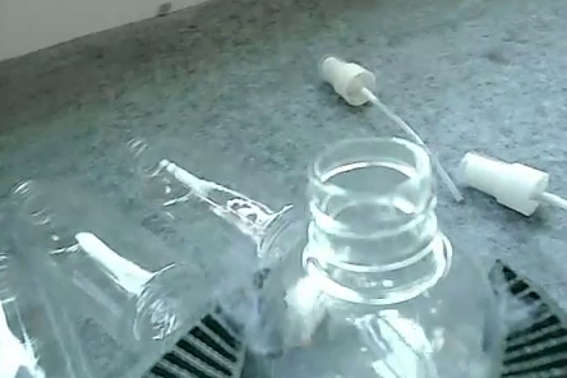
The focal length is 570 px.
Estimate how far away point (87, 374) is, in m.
0.236
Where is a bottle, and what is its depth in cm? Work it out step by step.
Position in the image: (392, 316)
Edges: (282, 324), (497, 316)
Apparent size = √((497 - 282)² + (324 - 316)²) = 215 px
Physical size ≈ 4.2 cm
Depth = focal length × physical size / apparent size = 570 × 4.2 / 215 = 11.1 cm
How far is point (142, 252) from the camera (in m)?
0.292
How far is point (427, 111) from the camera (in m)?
0.400
